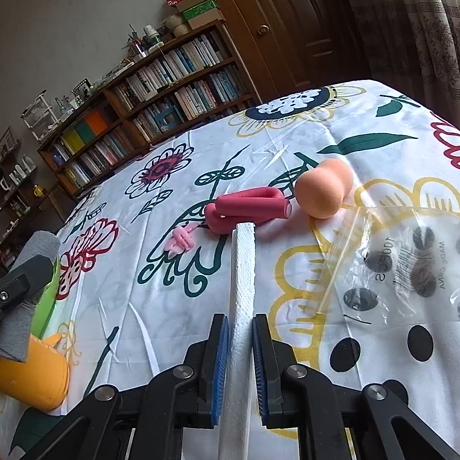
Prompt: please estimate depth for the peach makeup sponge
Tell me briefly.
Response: It's 18 cm away.

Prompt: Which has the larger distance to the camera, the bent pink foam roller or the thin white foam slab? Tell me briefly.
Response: The bent pink foam roller, by depth.

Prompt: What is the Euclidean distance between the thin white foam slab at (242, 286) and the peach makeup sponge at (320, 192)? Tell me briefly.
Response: I'd say 9 cm.

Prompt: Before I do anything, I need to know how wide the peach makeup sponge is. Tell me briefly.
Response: Close to 4 cm.

